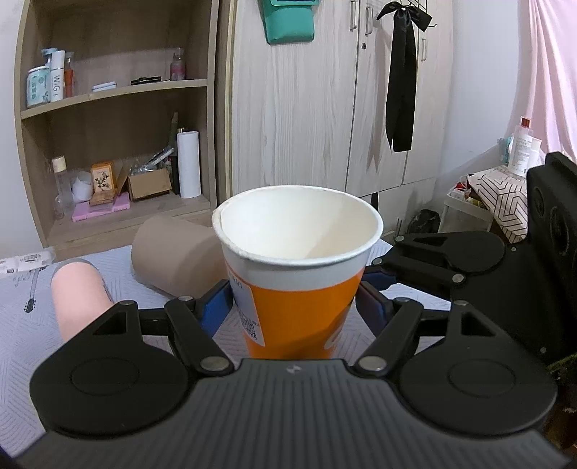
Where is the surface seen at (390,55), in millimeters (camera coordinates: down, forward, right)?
(-559, 727, 331)

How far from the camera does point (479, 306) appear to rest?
0.366ft

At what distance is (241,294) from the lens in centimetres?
12.1

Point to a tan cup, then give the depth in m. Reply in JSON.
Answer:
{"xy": [172, 252], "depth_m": 0.222}

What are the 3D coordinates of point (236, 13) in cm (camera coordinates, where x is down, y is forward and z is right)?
(-45.8, 44.7, -12.1)

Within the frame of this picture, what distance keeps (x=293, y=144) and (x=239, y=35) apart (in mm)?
312

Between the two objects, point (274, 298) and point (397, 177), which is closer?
point (274, 298)

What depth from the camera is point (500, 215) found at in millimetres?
508

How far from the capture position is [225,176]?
62.5 centimetres

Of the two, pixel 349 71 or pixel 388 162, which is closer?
pixel 349 71

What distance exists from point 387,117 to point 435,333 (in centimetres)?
80.2

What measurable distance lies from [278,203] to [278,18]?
0.546 meters

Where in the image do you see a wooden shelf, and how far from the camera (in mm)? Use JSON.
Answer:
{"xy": [118, 90], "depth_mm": 446}

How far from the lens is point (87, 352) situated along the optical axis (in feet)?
0.169

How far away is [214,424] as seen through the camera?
4.0 cm

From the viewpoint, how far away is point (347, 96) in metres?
0.706

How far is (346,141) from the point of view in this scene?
77.5cm

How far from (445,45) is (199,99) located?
115.2 cm

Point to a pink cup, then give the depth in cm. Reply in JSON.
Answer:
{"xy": [79, 299], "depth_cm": 15.7}

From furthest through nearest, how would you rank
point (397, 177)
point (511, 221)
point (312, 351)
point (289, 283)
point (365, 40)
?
point (397, 177), point (365, 40), point (511, 221), point (312, 351), point (289, 283)
